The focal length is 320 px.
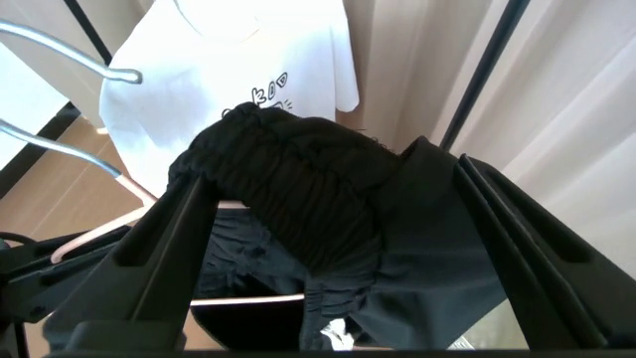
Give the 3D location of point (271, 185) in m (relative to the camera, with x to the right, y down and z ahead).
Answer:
(-0.017, 0.002, 0.124)

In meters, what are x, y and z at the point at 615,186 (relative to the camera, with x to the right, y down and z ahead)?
(0.810, 0.014, 0.850)

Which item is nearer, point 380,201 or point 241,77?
point 380,201

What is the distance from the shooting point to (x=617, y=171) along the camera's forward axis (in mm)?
800

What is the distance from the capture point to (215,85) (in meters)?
0.54

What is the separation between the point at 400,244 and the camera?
0.14m

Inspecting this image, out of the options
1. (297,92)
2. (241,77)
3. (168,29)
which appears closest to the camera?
(168,29)

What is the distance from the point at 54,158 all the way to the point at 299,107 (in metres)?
1.65

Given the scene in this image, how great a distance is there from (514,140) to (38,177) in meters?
2.11

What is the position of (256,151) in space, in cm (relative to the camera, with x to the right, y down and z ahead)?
(-2.3, -1.2, 12.8)

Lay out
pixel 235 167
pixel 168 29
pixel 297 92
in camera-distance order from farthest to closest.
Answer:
pixel 297 92 > pixel 168 29 > pixel 235 167

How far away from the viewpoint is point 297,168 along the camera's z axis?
5.06 inches

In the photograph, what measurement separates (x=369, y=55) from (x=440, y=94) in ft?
0.68

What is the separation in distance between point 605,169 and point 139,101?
1058 mm

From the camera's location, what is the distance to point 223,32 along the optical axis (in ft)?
1.55

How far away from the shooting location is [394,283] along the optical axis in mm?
142

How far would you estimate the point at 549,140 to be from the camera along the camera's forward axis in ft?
2.62

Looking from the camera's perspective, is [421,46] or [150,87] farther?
[421,46]

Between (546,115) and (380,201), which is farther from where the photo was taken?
(546,115)

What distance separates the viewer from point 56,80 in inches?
49.09

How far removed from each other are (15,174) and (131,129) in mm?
1720

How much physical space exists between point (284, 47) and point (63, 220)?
1.53 meters

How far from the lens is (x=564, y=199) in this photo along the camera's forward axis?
0.96 meters
